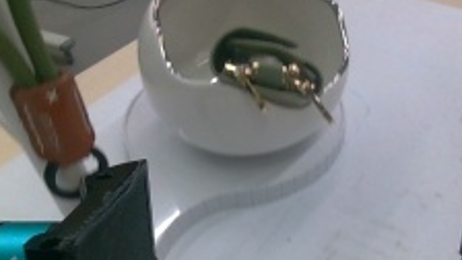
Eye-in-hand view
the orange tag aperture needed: 1 inch
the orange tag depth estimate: 7 inches
